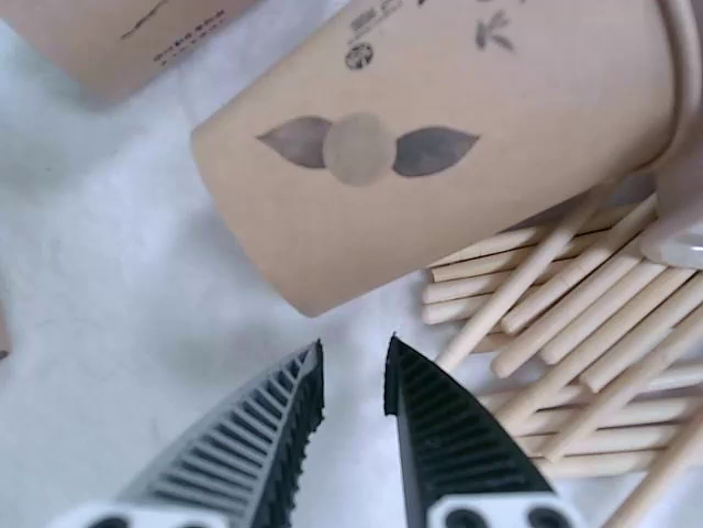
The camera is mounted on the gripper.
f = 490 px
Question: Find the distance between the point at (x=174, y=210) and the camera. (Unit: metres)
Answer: 0.151 metres, roughly.

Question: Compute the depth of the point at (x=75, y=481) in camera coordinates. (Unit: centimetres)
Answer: 13.9 centimetres from the camera.

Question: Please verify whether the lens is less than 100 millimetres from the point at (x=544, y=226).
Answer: No

